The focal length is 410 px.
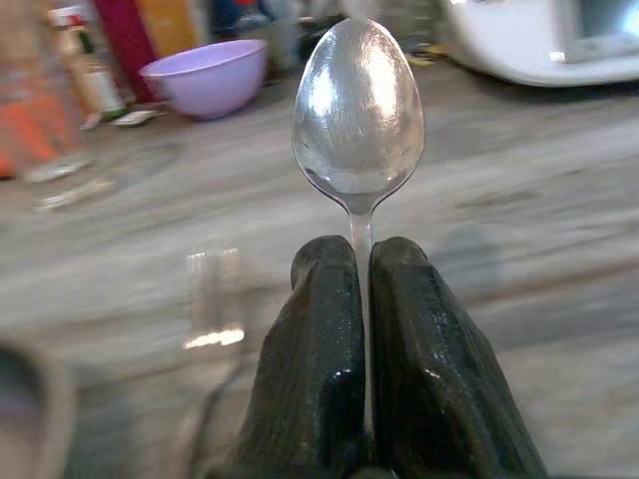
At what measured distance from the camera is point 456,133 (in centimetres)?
30.9

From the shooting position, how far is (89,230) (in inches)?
11.48

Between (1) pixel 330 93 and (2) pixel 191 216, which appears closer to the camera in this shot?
(1) pixel 330 93

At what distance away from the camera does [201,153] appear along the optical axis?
380 millimetres

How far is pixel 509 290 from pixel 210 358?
0.128 metres

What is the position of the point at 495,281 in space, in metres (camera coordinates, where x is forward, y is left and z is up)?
(0.176, -0.076, -0.021)

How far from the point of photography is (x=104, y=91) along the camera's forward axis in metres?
0.514

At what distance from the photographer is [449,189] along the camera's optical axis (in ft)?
0.800

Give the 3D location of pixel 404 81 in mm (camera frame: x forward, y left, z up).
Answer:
(125, -26, 47)

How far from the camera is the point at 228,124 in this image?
0.435 m

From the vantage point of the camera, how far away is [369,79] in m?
0.123

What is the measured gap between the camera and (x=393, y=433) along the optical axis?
0.066 meters

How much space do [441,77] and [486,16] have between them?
0.111 m

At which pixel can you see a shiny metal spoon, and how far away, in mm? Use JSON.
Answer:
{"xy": [356, 111], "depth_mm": 121}

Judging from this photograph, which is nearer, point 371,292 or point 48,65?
point 371,292

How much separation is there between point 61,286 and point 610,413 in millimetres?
263

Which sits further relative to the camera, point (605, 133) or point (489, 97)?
point (489, 97)

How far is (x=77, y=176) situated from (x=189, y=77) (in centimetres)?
15.1
